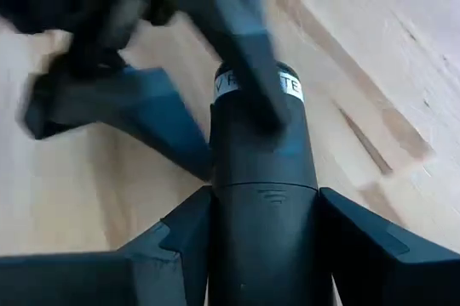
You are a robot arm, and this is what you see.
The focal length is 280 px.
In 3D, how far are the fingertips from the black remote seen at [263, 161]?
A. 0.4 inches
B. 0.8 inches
B

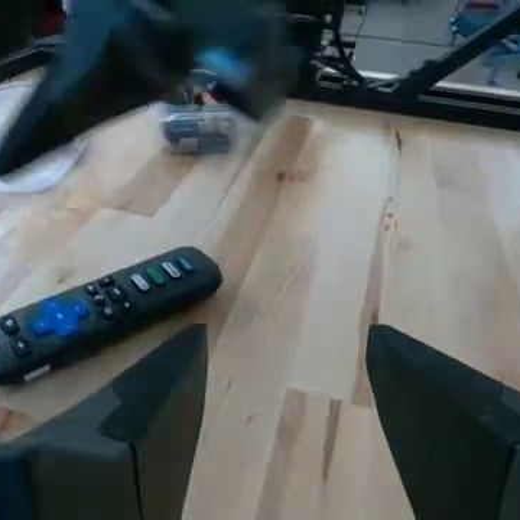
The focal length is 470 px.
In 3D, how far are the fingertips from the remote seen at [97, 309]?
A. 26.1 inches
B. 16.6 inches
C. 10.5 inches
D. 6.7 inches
D

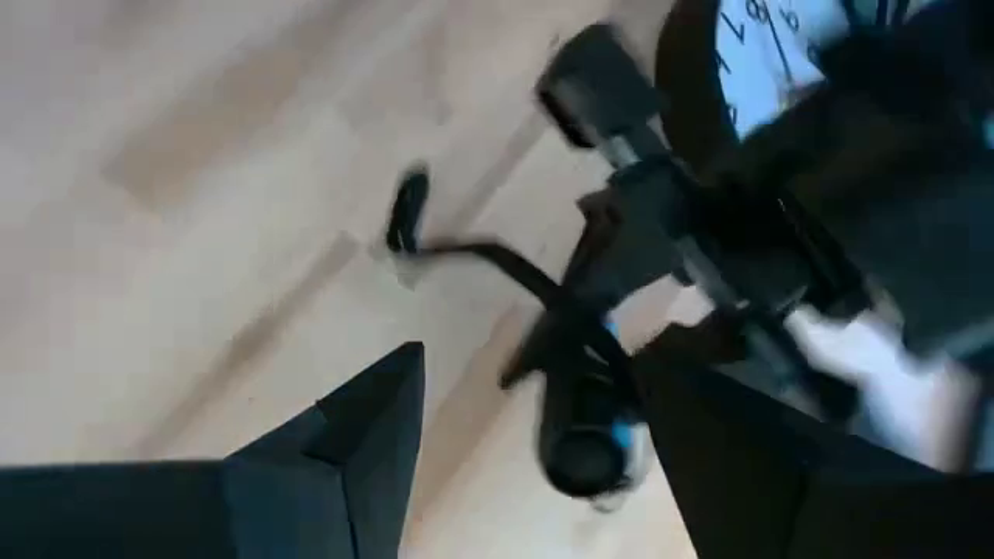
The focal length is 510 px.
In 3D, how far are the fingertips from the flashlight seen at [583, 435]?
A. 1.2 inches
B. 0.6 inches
A

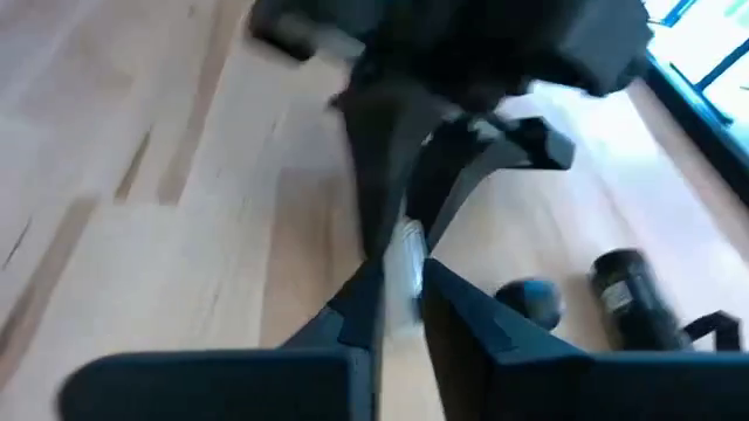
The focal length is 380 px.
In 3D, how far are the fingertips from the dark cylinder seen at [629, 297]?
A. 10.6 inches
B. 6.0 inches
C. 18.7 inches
B

